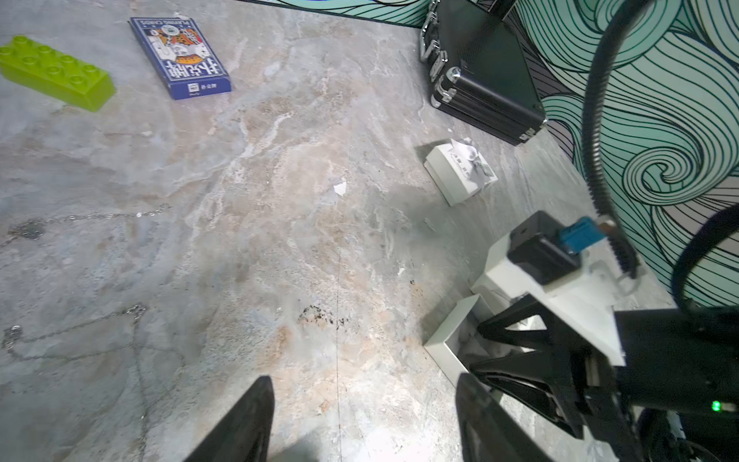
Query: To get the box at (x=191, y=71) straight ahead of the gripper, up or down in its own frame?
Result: up
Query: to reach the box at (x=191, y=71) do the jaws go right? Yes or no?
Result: No
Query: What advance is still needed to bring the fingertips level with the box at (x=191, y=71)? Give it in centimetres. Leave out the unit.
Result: 25
